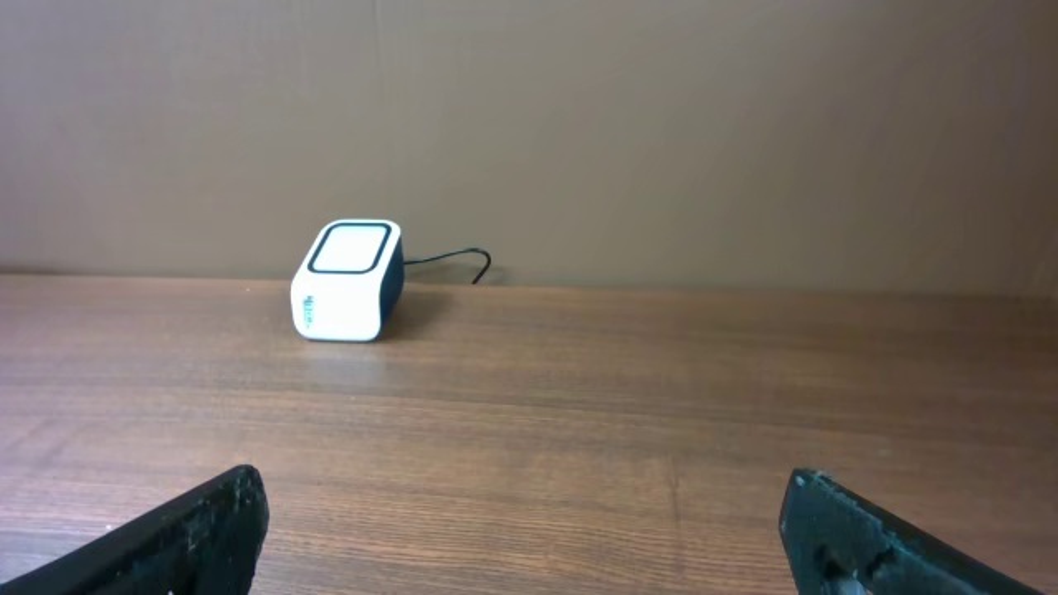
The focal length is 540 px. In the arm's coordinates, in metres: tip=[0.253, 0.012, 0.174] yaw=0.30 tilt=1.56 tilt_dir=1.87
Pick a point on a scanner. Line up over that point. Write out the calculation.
Scanner: pixel (349, 280)
Going straight down, the gripper lands: below the picture
Error right in the picture ≈ -0.170 m
Error up in the picture ≈ 0.393 m
Picture right, in the arm's axes = (cos(yaw), sin(yaw)) = (cos(0.30), sin(0.30)) = (0.955, 0.296)
Picture up, in the arm's axes = (-sin(yaw), cos(yaw)) = (-0.296, 0.955)
Move = error right × picture right + error up × picture up = -0.170 × (0.955, 0.296) + 0.393 × (-0.296, 0.955) = (-0.279, 0.325) m
Target = tip + move = (0.253, 0.012) + (-0.279, 0.325) = (-0.026, 0.337) m
Length of the move = √((-0.279)² + 0.325²) = 0.428 m
Already lined up (within 0.02 m)? 0.428 ≥ 0.02, so no
